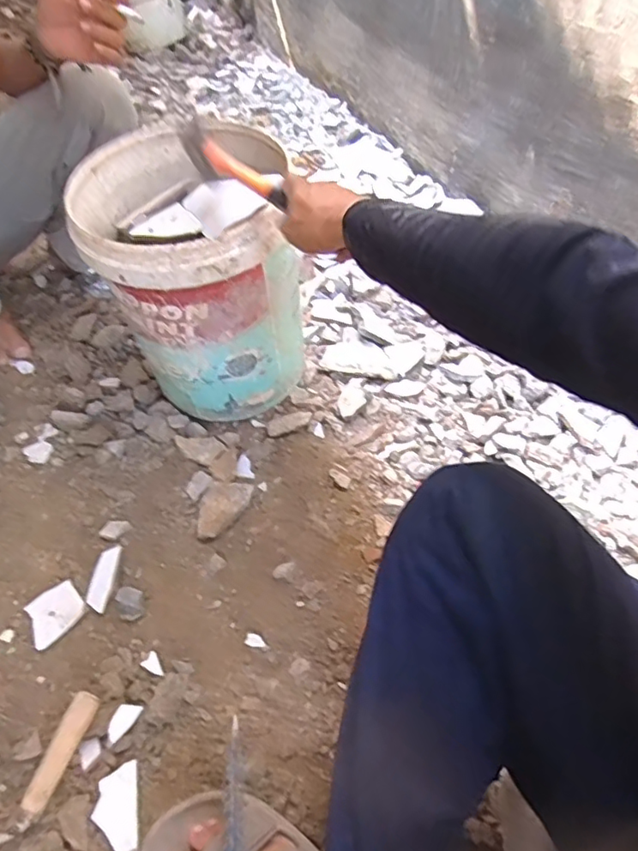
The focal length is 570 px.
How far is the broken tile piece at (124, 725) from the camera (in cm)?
67.0
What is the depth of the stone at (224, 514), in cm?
85.5
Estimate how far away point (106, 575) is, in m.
0.783
